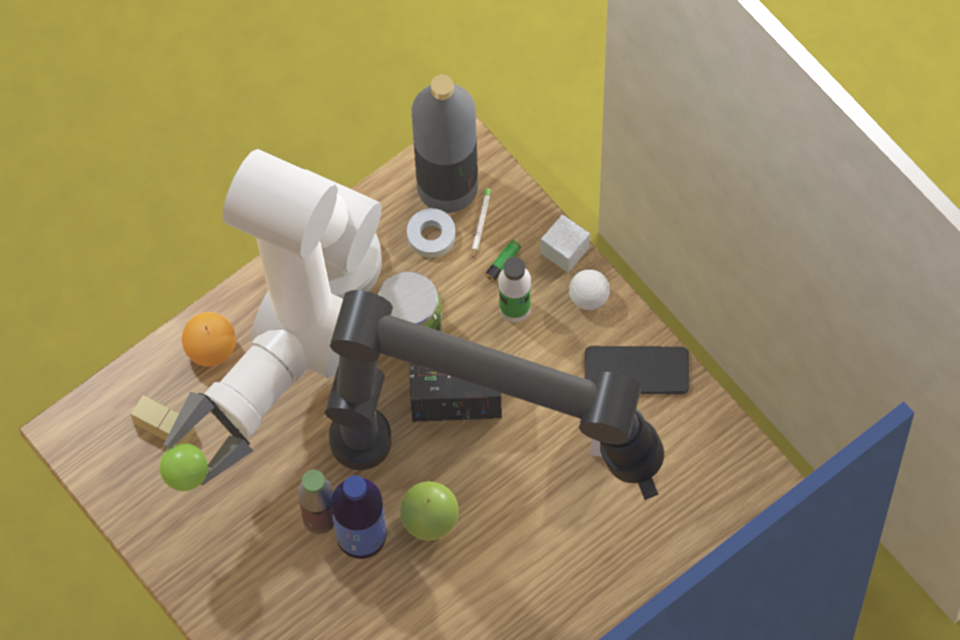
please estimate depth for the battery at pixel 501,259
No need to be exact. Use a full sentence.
The distance between the camera and the battery at pixel 501,259 comes out to 16 ft.
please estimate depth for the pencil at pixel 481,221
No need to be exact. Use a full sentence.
The distance between the camera and the pencil at pixel 481,221 comes out to 16 ft.
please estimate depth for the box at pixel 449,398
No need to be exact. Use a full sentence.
The distance between the camera and the box at pixel 449,398 comes out to 15 ft.
